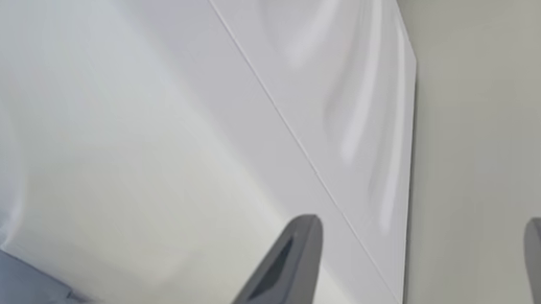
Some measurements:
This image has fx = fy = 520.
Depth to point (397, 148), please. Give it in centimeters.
I'd estimate 49.5 centimeters.
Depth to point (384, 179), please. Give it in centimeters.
The depth is 44.0 centimeters.
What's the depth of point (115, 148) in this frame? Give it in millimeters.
Somewhere near 268 millimeters.
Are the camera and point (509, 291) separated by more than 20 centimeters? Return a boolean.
True
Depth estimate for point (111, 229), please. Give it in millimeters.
Approximately 329 millimeters.
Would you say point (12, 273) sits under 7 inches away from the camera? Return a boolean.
False
